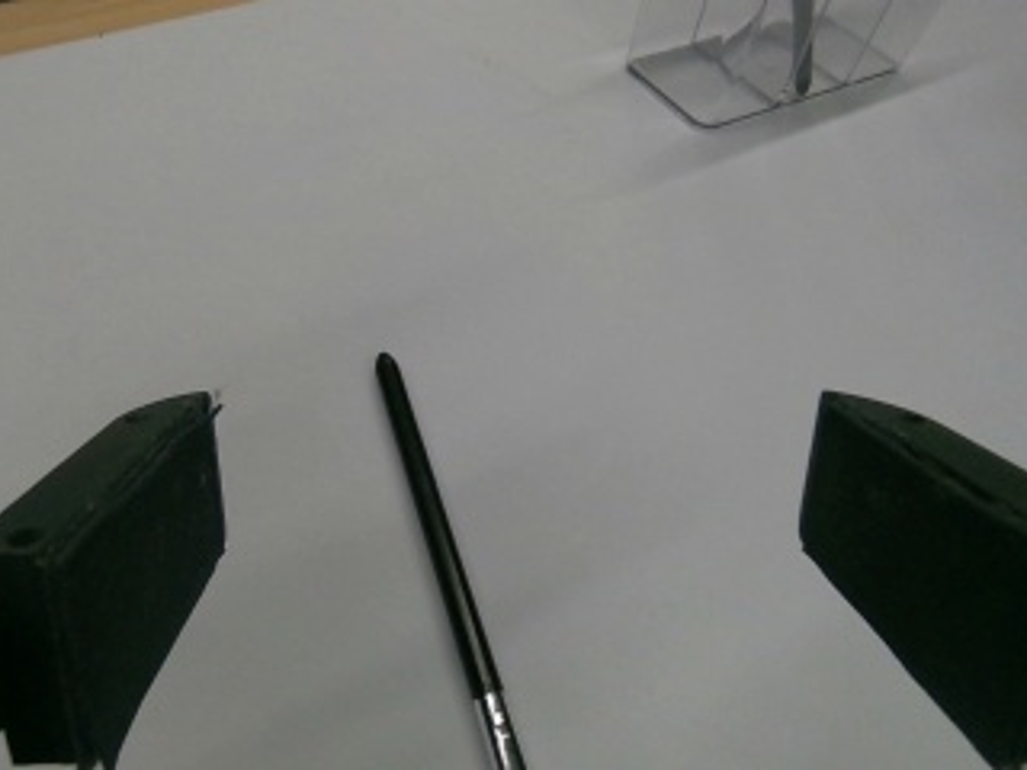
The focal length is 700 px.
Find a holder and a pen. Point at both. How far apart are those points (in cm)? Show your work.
Holder: pixel (736, 56), depth: about 26.9 cm
Pen: pixel (466, 624), depth: about 16.9 cm
Gap across the image: about 21.6 cm
Depth gap = 26.9 - 16.9 = 10.0 cm
Distance = sqrt(gap across the image^2 + depth gap^2) = sqrt(21.6^2 + 10.0^2) = 23.8 cm
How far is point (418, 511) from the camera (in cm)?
18.7
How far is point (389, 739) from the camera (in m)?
0.156
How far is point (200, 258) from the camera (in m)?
0.241
